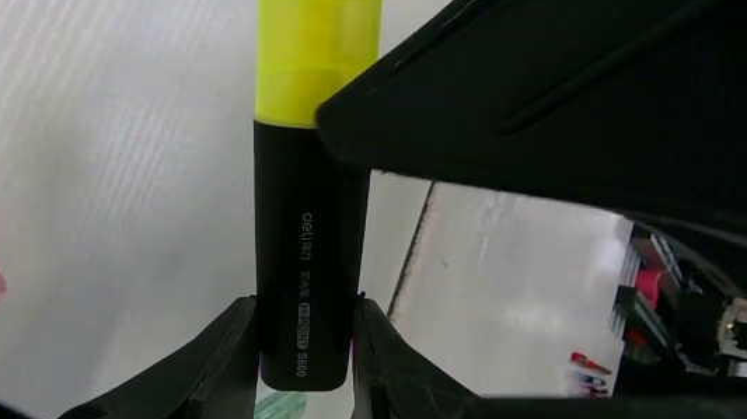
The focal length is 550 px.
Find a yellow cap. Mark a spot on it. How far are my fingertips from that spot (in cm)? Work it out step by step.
Where the fingertips would meet: at (301, 311), depth: about 14.9 cm
Yellow cap: at (318, 11), depth: about 10.7 cm
Ahead = object depth - fingertip depth = 10.7 - 14.9 = -4.2 cm
Right of the fingertips: about 0.5 cm
Down from the fingertips: about -6.4 cm
Distance = sqrt(ahead^2 + right^2 + down^2) = sqrt((-4.2)^2 + 0.5^2 + (-6.4)^2) = 7.7 cm
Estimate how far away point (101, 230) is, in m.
0.245
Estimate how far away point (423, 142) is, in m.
0.101
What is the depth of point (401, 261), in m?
0.411
